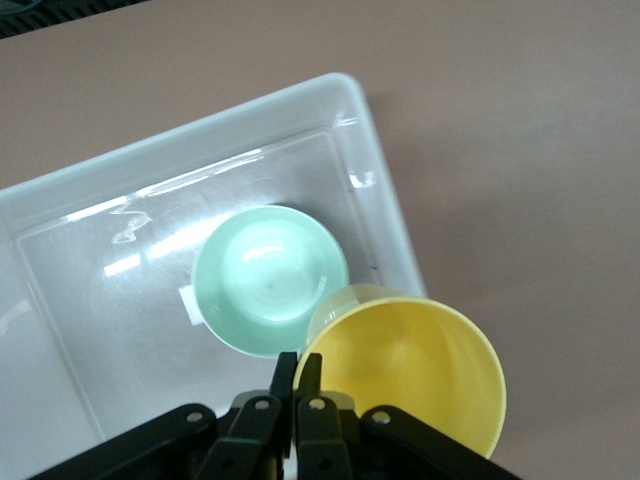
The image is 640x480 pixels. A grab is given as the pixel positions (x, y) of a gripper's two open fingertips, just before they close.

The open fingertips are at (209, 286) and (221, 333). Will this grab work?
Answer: No

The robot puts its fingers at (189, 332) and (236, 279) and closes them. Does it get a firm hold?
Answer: Yes

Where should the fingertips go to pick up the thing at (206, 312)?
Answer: [[195, 322], [236, 297]]

